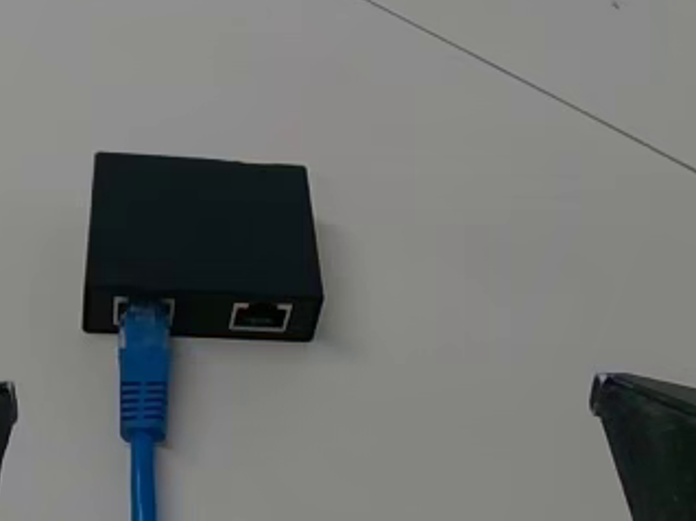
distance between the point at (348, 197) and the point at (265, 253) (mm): 52
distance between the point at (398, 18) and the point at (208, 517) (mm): 214
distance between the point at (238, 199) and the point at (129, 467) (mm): 74
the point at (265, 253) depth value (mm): 207
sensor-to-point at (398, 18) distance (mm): 328
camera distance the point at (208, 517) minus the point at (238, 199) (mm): -43
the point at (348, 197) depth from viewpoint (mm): 252
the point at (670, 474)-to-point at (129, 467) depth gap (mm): 87
